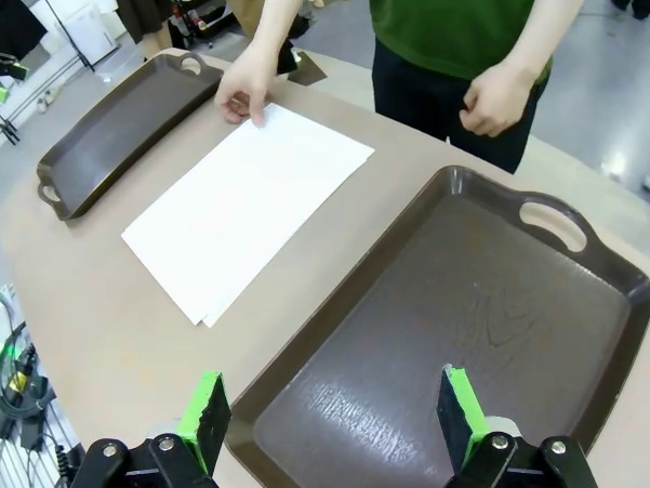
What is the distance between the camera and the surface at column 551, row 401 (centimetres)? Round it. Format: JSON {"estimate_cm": 29}
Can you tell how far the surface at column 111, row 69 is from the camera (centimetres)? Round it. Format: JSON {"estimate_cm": 315}
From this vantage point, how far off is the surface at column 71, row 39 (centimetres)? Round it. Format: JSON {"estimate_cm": 306}
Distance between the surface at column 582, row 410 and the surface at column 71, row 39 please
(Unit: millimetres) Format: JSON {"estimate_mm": 4624}
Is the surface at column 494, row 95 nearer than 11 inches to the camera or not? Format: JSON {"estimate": false}
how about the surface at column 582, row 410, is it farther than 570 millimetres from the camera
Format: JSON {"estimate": false}
